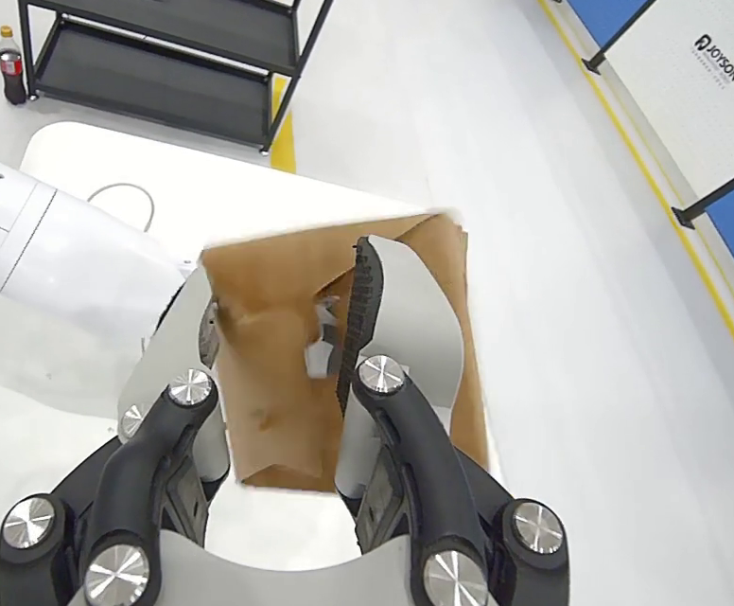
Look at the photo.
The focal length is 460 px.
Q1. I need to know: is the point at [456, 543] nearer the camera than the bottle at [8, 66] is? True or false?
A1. true

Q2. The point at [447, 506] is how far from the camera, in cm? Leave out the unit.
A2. 7

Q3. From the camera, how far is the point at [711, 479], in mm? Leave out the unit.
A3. 1743

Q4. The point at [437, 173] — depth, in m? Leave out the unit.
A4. 1.80

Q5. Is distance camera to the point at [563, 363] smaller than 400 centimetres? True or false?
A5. true

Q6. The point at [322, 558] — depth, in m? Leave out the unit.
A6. 0.44

